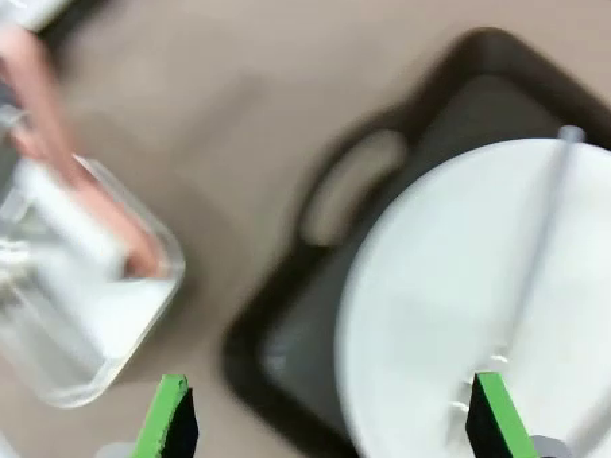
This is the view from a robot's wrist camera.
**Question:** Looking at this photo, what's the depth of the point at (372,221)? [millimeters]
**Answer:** 305

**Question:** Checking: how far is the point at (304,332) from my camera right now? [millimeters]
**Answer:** 298

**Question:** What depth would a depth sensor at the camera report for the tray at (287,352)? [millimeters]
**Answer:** 297

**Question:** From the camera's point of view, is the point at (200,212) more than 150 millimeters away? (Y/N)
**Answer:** Y.

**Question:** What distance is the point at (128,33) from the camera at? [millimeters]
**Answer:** 363

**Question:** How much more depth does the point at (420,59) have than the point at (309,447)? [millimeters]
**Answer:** 52

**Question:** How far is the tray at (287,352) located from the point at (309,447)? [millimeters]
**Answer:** 61

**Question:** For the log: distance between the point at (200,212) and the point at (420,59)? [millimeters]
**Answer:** 184

